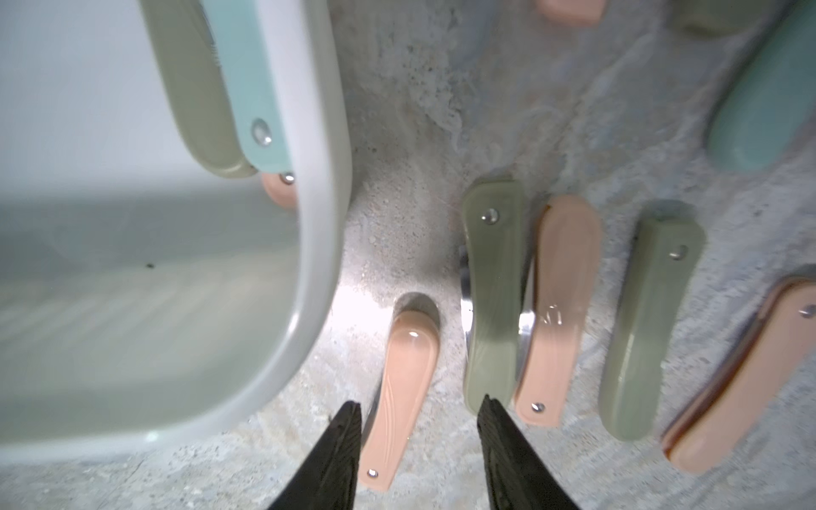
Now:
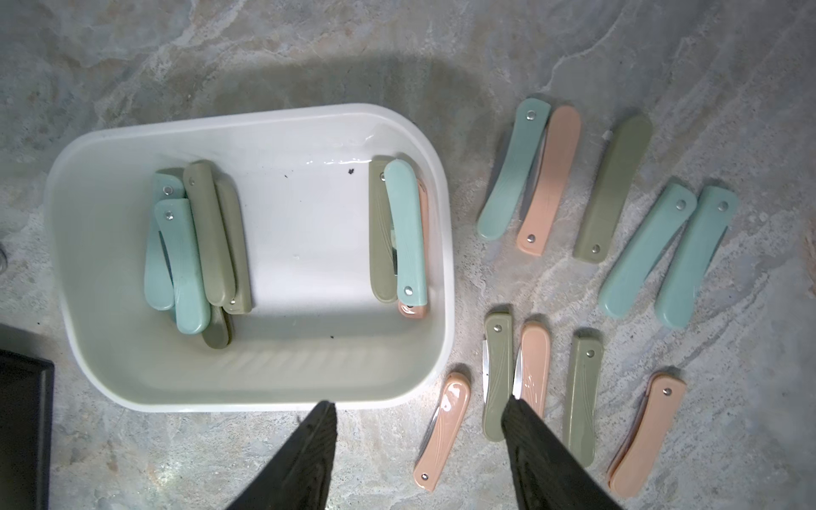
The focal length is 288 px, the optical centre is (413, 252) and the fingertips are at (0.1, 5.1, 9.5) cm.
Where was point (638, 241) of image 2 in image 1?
out of view
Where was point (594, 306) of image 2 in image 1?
[696, 153]
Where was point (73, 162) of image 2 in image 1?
out of view
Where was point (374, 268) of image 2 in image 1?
[180, 93]
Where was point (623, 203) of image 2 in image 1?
out of view
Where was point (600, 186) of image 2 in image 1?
out of view
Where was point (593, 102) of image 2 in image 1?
out of view
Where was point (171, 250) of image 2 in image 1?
out of view
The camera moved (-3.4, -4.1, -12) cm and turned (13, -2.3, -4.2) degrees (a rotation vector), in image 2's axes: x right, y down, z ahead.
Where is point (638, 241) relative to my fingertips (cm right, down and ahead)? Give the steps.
Same point in image 1: out of view, so can't triangulate
Depth by eye: about 20.8 cm
Right of the camera = (x - centre x) * depth / focal length = (638 - 413) * 20.8 / 288 = 16.2 cm
Down from the camera = (y - centre y) * depth / focal length = (241 - 252) * 20.8 / 288 = -0.8 cm
Offset = (right, down, depth) - fingertips = (16.2, -0.8, 20.8) - (0.1, 5.1, 9.5) = (16.1, -5.9, 11.3) cm
Is that point where the fingertips would close? no
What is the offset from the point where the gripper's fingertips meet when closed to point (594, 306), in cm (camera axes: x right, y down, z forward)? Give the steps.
Same point in image 1: (696, 153)
Lens distortion: small
With the camera's turn undone = (696, 153) rotated by (-13, 2.3, 4.2) degrees = (711, 240)
Shift in x = 711 - 594 = 117 px
Pixels from centre = 711 - 413 = 298 px
Depth = (focal length * move right - pixels from centre * move ahead) / shift = (288 * (-3.4) - 298 * (-12)) / 117 = (-979.2 - (-3576)) / 117 = 2596.8 / 117 = 22.2 cm
Right of the camera: about 14.0 cm
Down from the camera: about 3.9 cm
Offset = (right, down, depth) - fingertips = (14.0, 3.9, 22.2) - (0.1, 5.1, 9.5) = (13.9, -1.2, 12.7) cm
Is that point where the fingertips would close? no
